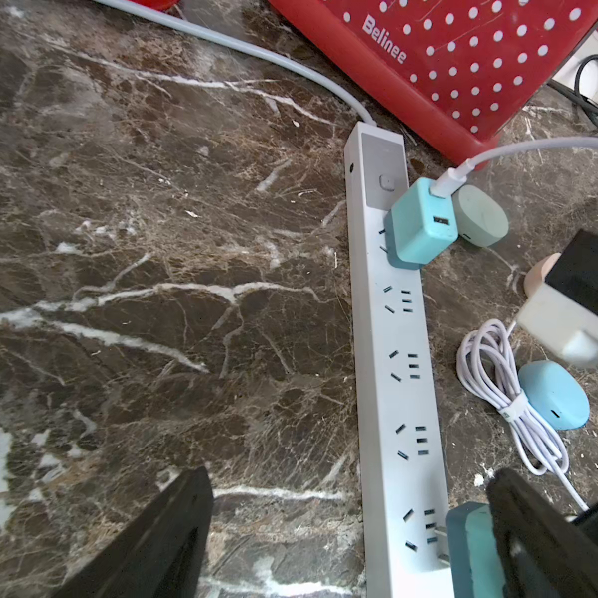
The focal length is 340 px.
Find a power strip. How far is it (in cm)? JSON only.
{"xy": [402, 457], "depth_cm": 19.4}
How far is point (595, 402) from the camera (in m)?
0.323
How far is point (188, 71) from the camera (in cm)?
25.7
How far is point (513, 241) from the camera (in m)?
0.351
